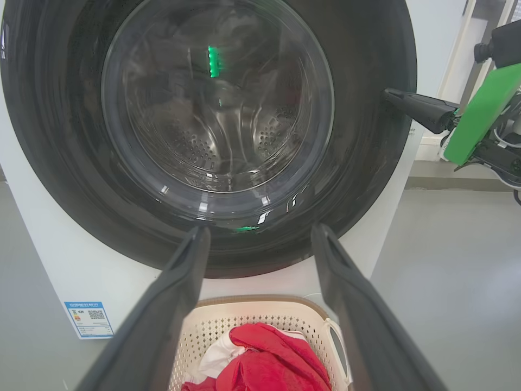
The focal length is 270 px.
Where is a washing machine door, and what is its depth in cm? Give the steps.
Pixel: (368, 136)
Edge pixels: (18, 139), (406, 139)
Apparent size = 406 - 18 = 388 px
True size: about 48.7 cm
Depth = focal length * true size / apparent size = 270 * 48.7 / 388 = 33.9 cm
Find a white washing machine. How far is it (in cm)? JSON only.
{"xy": [75, 262], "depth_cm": 44.0}
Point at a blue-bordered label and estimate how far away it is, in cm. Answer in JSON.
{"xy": [88, 318], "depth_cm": 51.2}
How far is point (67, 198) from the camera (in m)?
0.35
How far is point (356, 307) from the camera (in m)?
0.07
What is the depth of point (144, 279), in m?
0.47
